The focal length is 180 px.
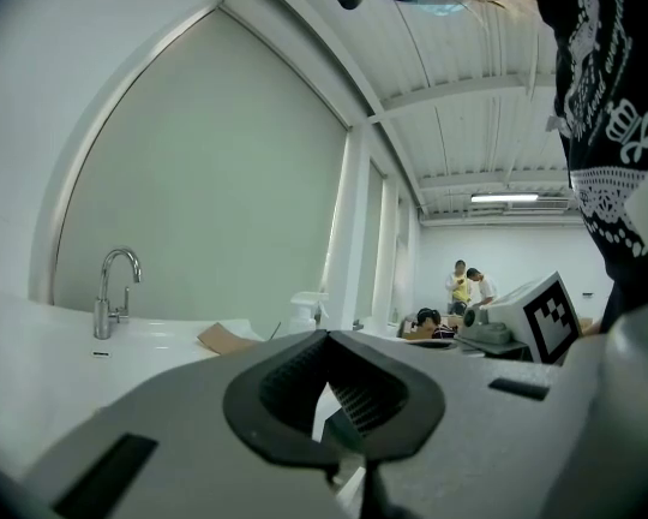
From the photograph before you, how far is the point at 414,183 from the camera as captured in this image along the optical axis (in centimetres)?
270.9

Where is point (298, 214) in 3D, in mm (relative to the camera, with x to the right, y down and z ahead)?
(-175, -302, 1179)

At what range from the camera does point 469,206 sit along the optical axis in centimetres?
310.5

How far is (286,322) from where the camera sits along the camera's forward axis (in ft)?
3.843

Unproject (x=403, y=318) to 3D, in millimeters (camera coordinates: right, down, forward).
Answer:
(1291, 986, 2754)

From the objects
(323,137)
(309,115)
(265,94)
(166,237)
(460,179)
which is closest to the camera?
(166,237)

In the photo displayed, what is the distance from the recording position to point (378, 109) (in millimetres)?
1445

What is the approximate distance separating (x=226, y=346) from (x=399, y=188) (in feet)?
9.854

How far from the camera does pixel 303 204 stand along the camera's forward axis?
1212mm

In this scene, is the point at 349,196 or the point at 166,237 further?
the point at 349,196

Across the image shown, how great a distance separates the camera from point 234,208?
0.819m

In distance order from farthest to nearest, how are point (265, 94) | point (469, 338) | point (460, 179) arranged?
1. point (460, 179)
2. point (265, 94)
3. point (469, 338)

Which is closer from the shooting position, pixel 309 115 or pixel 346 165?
pixel 309 115

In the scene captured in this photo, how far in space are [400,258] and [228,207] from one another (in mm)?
2787

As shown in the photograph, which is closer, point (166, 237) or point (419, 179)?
point (166, 237)

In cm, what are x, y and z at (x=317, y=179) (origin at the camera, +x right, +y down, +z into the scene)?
(-5.2, -61.9, 131.2)

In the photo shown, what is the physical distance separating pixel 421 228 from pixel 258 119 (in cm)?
390.5

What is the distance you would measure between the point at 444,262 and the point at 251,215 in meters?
3.872

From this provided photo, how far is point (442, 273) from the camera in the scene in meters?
3.402

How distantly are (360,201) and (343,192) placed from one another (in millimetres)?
170

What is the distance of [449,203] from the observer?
127.61 inches

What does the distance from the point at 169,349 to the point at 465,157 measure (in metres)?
3.512

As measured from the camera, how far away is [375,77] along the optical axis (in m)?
1.226
